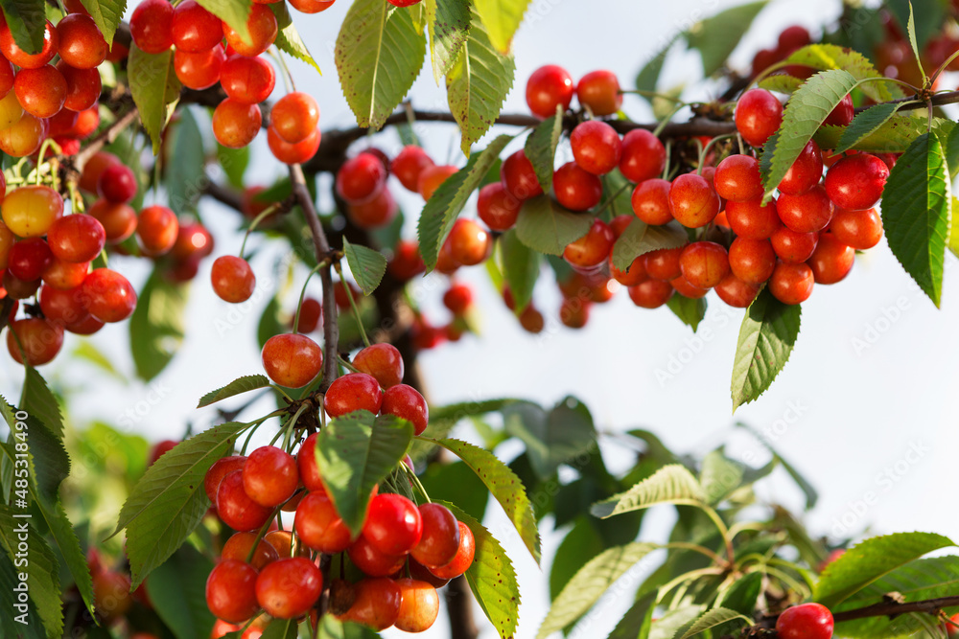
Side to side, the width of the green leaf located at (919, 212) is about 3 cm.
